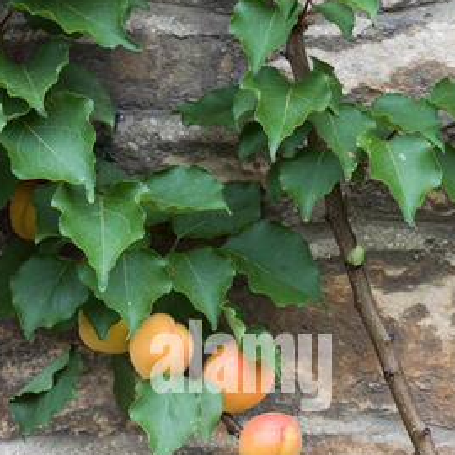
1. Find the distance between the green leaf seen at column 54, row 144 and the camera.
1006 mm.
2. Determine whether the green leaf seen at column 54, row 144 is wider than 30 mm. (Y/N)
Y.
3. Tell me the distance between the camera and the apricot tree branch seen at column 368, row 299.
1083 mm.
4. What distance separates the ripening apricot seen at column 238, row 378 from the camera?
1017 mm.
